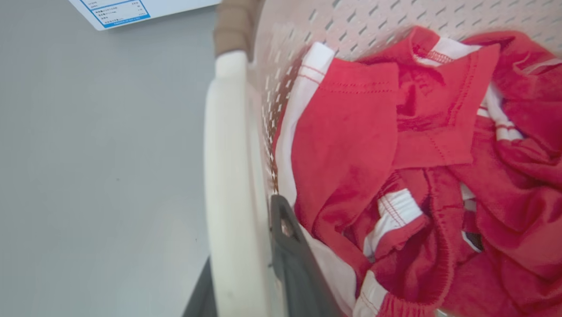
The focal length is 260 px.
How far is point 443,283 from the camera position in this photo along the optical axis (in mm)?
136

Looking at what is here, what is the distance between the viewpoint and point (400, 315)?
13.1cm

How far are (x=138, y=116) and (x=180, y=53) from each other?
0.172ft

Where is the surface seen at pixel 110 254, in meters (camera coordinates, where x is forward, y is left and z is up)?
(0.162, 0.113, -0.063)

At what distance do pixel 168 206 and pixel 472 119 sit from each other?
0.19 m

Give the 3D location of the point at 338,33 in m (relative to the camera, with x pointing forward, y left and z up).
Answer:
(0.135, -0.028, 0.060)

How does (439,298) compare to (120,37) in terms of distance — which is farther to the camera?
(120,37)

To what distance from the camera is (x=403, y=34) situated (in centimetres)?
15.2

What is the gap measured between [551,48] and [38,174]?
34.0 centimetres

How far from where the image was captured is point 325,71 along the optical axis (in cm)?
12.7

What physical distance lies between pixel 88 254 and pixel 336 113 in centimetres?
17.9

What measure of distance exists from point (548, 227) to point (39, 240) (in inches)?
11.85

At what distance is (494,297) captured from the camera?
154mm

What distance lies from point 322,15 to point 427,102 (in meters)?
0.08

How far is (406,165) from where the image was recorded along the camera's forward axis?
145 millimetres

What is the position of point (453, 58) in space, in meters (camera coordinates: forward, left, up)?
(0.161, -0.100, 0.058)

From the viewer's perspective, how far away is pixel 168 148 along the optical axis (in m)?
0.18

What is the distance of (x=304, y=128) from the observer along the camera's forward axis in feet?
0.44

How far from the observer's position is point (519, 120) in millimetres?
166
